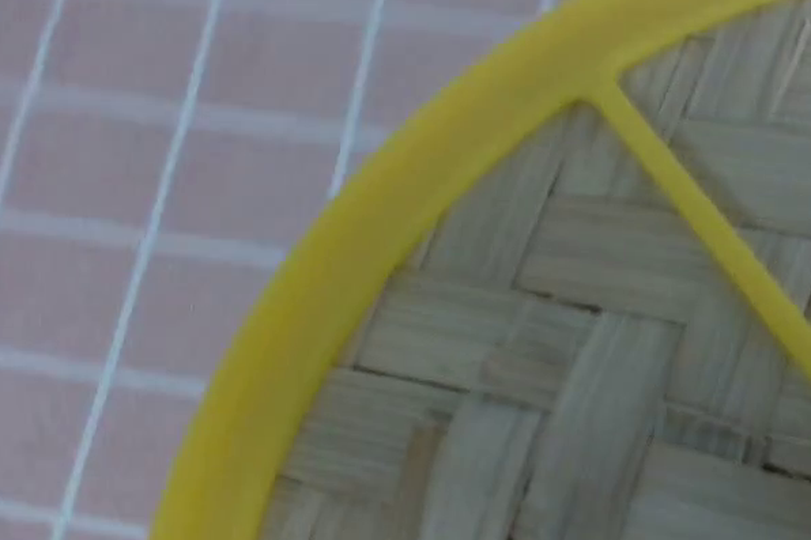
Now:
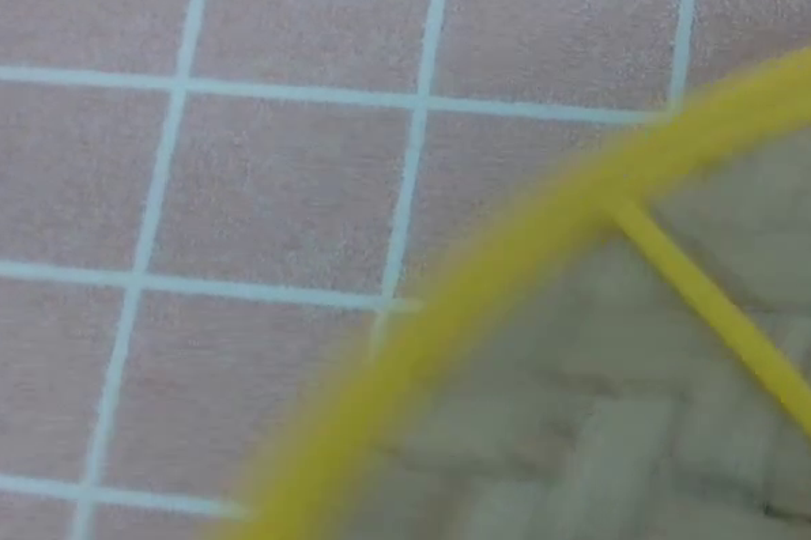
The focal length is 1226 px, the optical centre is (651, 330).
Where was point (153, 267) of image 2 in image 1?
hidden
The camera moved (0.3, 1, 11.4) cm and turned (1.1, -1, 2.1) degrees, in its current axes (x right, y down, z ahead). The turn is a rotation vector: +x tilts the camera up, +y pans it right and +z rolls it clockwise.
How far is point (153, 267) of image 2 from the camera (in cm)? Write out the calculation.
Same point in image 1: hidden, so can't triangulate
Estimated depth ≈ 24.8 cm
